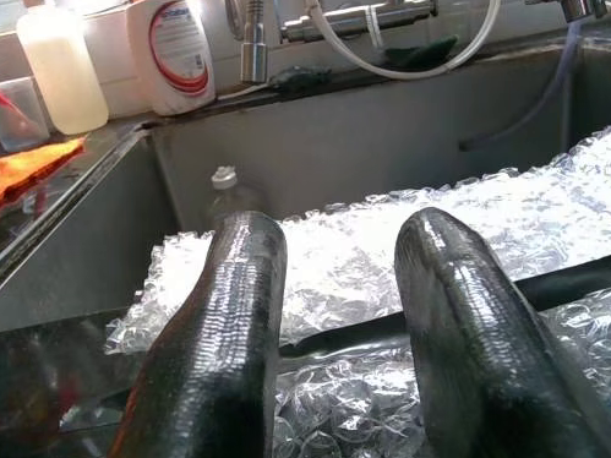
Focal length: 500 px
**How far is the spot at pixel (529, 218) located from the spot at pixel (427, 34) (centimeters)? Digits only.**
48.2

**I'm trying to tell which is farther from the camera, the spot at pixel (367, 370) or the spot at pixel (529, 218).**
spot at pixel (529, 218)

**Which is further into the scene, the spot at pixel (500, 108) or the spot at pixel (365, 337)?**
spot at pixel (500, 108)

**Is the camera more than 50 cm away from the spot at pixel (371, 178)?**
Yes.

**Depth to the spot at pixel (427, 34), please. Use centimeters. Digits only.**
58.0

